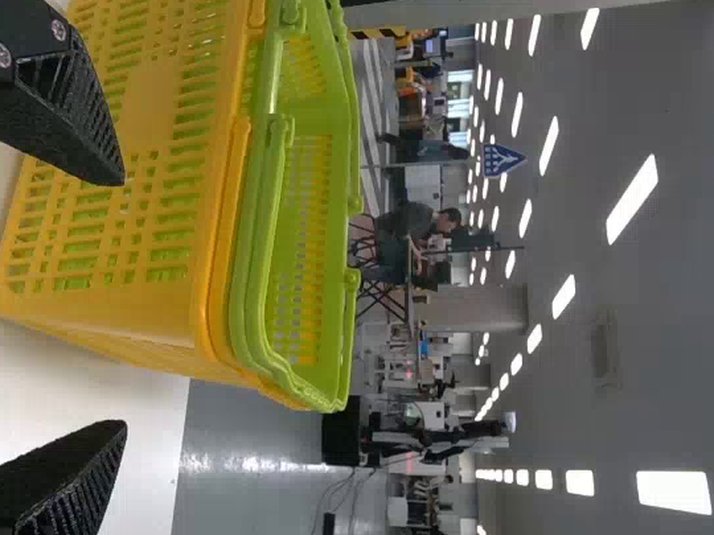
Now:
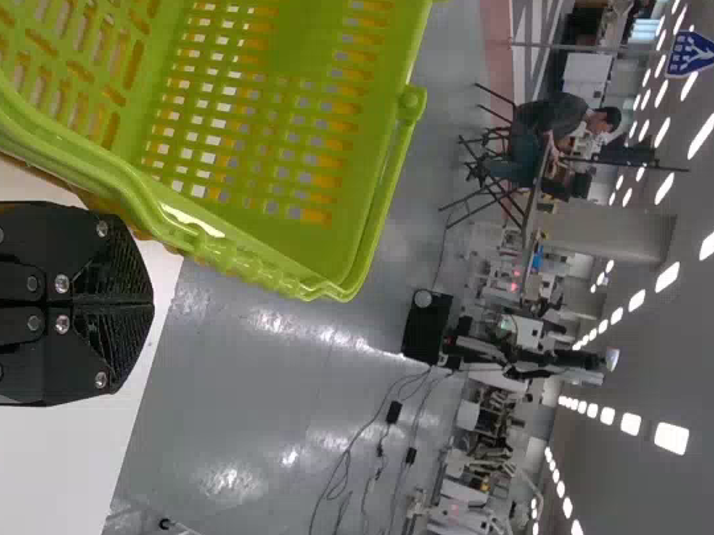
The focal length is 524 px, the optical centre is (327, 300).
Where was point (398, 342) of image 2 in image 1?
[318, 452]
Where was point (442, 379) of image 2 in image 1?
[366, 480]
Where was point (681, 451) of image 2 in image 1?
[591, 492]
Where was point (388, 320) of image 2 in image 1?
[303, 433]
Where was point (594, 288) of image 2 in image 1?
[478, 361]
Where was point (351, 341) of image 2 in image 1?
[275, 462]
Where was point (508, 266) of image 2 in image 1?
[400, 356]
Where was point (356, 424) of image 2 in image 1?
out of view
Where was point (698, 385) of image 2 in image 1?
[586, 428]
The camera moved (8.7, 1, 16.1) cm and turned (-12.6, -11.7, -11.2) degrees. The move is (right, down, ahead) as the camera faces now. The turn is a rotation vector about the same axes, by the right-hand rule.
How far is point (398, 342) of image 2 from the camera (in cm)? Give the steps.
Match in image 1: (318, 452)
Lens distortion: small
With the camera's turn undone = (318, 452) rotated by (12.6, 11.7, 11.2) degrees = (406, 340)
Disparity in x = 406 − 398 = 8 px, too small to triangulate
Estimated depth ≈ 428.5 cm
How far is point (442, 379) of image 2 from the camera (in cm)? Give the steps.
Match in image 1: (366, 480)
Lens distortion: small
With the camera's turn undone = (366, 480) rotated by (12.6, 11.7, 11.2) degrees = (447, 376)
Disparity in x = 447 − 442 = 5 px, too small to triangulate
Estimated depth ≈ 667.8 cm
